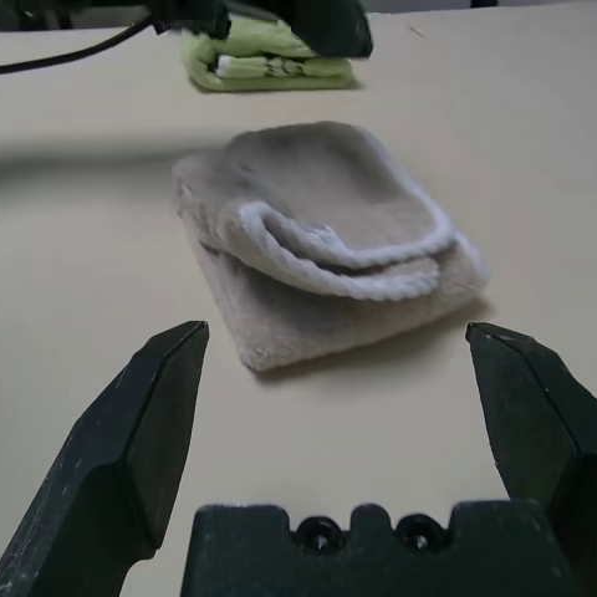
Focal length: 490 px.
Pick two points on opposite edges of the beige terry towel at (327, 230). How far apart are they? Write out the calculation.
Real span ≈ 13.0 cm
Edge pixels: (208, 279), (424, 192)
Span in the image = sqrt((424 - 208)^2 + (279 - 192)^2) = 233 px
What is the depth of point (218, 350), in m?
0.229
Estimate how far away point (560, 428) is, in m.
0.080
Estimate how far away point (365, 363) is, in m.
0.227
